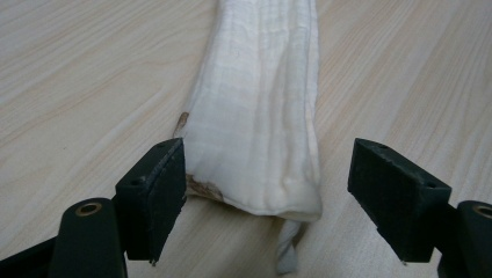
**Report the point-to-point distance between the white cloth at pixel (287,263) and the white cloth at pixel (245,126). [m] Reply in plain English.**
The white cloth at pixel (287,263) and the white cloth at pixel (245,126) are 0.072 m apart.

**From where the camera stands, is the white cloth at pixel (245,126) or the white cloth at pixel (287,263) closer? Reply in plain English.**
Of the white cloth at pixel (287,263) and the white cloth at pixel (245,126), the one nearer the lens is the white cloth at pixel (287,263).

